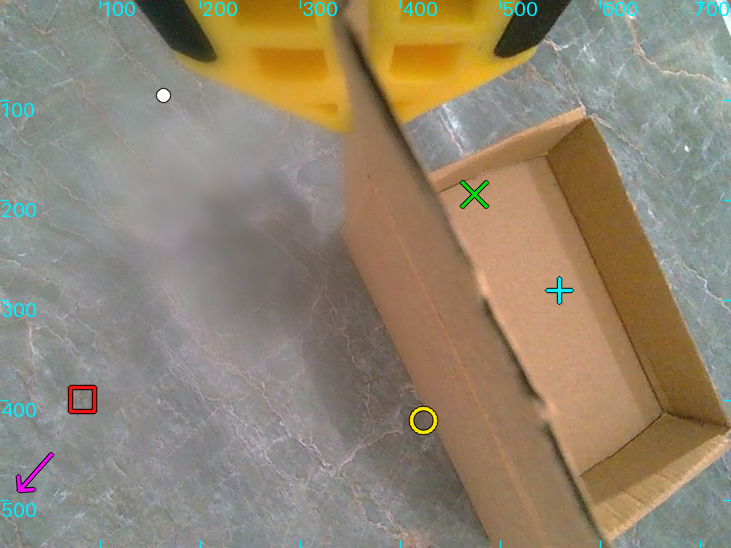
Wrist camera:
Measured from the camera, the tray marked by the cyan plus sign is 0.267 metres away.
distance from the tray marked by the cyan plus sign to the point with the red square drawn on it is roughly 0.263 metres
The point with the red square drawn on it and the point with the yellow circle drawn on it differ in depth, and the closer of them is the point with the red square drawn on it.
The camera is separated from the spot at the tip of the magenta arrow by 0.204 metres.
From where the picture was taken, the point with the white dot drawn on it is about 0.228 metres away.
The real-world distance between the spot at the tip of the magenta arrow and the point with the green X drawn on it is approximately 0.272 metres.
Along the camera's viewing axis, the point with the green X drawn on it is 0.259 metres out.
